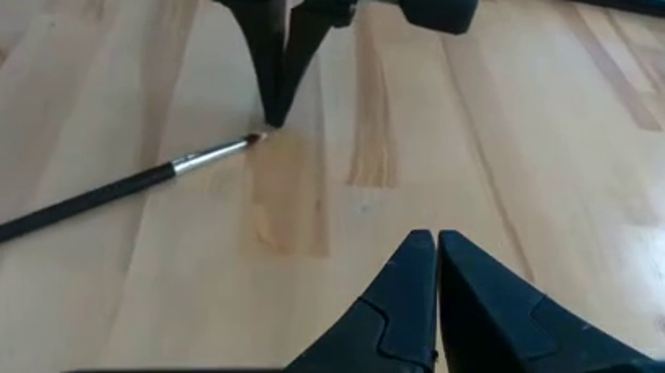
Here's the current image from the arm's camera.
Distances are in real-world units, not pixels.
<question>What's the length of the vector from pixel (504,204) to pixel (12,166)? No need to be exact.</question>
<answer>Around 25 centimetres.</answer>
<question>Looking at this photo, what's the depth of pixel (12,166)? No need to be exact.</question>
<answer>Around 26 centimetres.</answer>
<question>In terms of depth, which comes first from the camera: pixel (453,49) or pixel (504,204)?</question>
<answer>Pixel (504,204).</answer>
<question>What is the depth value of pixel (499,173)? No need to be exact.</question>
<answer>Around 31 centimetres.</answer>
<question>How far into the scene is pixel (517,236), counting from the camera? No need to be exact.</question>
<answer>Around 28 centimetres.</answer>
